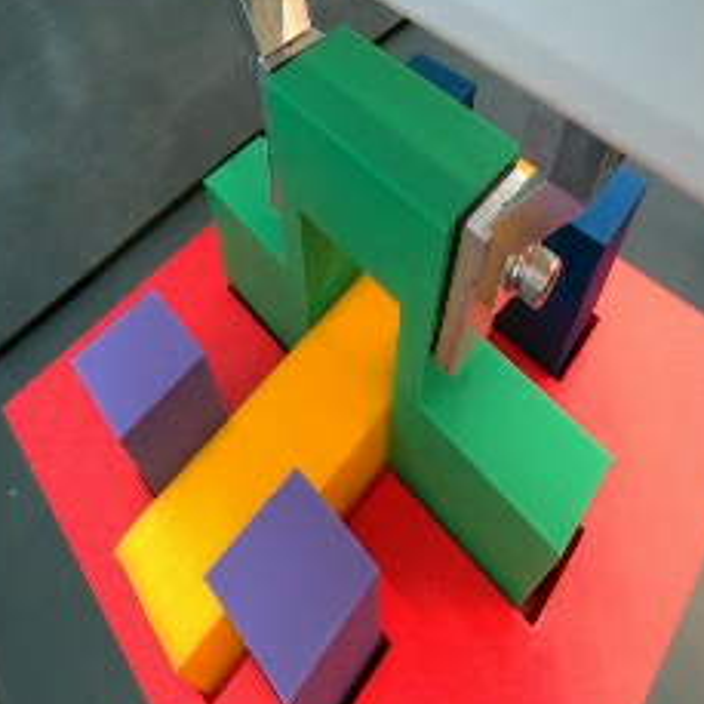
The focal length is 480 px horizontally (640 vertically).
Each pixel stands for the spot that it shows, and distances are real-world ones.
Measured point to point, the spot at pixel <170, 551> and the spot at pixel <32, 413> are 10.4 cm apart.
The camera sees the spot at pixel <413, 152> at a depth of 12.1 cm.
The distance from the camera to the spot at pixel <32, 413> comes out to 19.8 cm.
